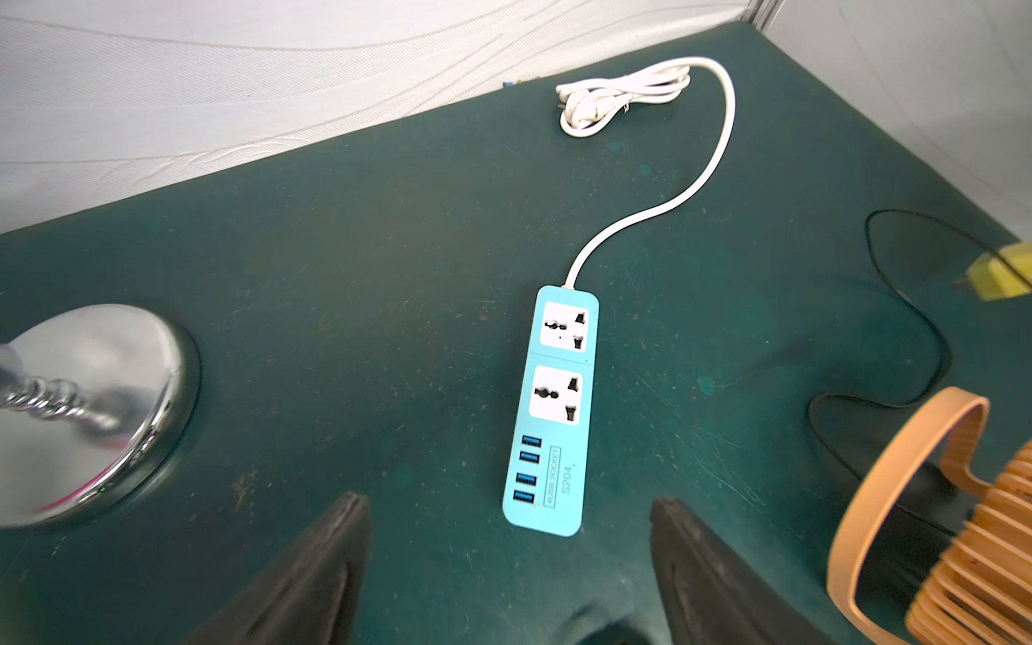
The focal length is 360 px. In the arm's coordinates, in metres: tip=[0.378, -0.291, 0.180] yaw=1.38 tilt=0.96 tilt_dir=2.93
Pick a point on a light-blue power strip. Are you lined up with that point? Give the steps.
Light-blue power strip: at (542, 502)
Where the gripper would land if it went straight down: (502, 520)
Error right in the image ≈ 0.024 m
Error up in the image ≈ 0.009 m
Image right, in the arm's axes = (cos(yaw), sin(yaw)) = (cos(1.38), sin(1.38)) = (0.190, 0.982)
Image up, in the arm's axes = (-sin(yaw), cos(yaw)) = (-0.982, 0.190)
Move = error right * image right + error up * image up = 0.024 * (0.190, 0.982) + 0.009 * (-0.982, 0.190) = (-0.004, 0.025) m
Goal = tip + move = (0.378, -0.291) + (-0.004, 0.025) = (0.374, -0.266) m
Distance to move = sqrt((-0.004)^2 + 0.025^2) = 0.025 m
Lined up (within 0.02 m)? 0.025 >= 0.02, so no
